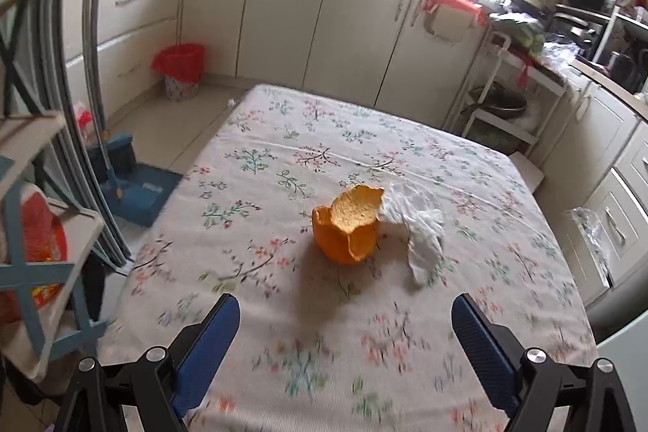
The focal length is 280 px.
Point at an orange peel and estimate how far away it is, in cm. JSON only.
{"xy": [346, 226], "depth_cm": 20.8}
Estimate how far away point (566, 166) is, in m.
0.836
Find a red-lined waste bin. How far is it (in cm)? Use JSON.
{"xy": [180, 62], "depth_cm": 95.1}
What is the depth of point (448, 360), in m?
0.188
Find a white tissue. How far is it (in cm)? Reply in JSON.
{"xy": [409, 206], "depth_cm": 25.7}
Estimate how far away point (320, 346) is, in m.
0.177
